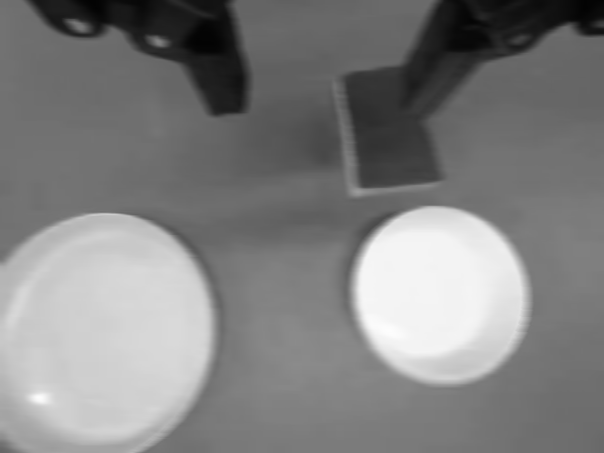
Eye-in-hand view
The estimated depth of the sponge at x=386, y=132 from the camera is 11.2 in.
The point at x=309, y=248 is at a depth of 11.9 in.
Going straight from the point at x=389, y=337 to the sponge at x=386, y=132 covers 6.2 in.
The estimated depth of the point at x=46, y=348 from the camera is 11.4 in.
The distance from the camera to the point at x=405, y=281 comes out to 11.4 in.
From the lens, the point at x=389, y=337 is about 10.8 in away.
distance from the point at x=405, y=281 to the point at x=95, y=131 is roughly 11.7 in
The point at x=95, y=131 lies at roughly 12.7 in from the camera.
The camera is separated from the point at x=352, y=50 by 13.1 in.
